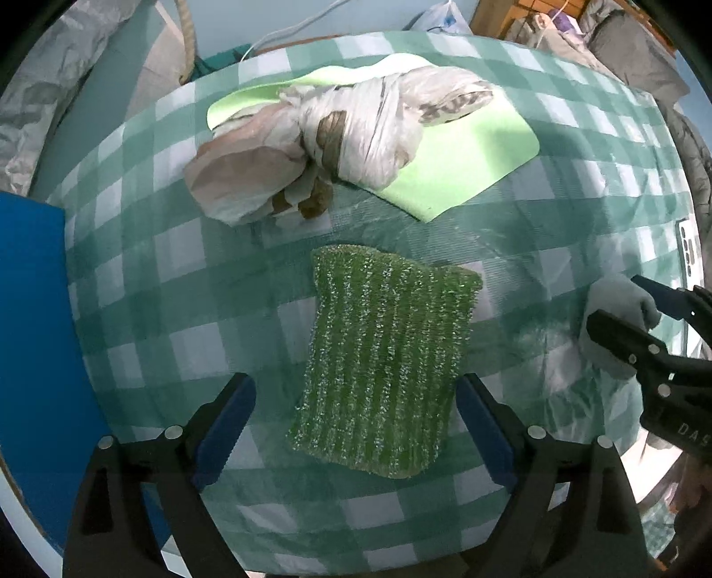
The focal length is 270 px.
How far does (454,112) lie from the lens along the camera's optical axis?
93mm

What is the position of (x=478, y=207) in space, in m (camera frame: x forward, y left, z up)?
(0.126, -0.065, 0.048)

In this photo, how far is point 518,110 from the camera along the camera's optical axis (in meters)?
0.125

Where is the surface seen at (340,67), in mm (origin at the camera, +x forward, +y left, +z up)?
(101, 7, 117)

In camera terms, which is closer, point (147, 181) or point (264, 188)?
point (264, 188)

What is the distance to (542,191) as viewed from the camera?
0.413 feet

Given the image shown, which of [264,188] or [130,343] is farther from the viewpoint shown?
[130,343]

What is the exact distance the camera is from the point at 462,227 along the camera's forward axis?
0.416 ft

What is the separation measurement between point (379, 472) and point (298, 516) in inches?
2.92

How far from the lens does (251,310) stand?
0.421 feet

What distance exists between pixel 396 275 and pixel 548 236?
0.100 meters

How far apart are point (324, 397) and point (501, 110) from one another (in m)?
0.197

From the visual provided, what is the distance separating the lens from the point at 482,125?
0.407 ft

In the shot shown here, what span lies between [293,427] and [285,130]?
133 mm

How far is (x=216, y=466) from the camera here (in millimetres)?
66

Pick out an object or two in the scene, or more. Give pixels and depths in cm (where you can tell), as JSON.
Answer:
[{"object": "blue board", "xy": [30, 337]}, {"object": "knotted plastic bag", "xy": [319, 141], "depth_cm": 9.2}, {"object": "knitted cloth", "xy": [382, 361], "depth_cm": 11.4}, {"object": "light green foam sheet", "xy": [463, 165], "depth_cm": 12.4}, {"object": "checked tablecloth", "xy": [147, 274], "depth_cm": 12.8}]

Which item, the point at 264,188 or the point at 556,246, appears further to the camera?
the point at 556,246

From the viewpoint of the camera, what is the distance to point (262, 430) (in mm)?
129
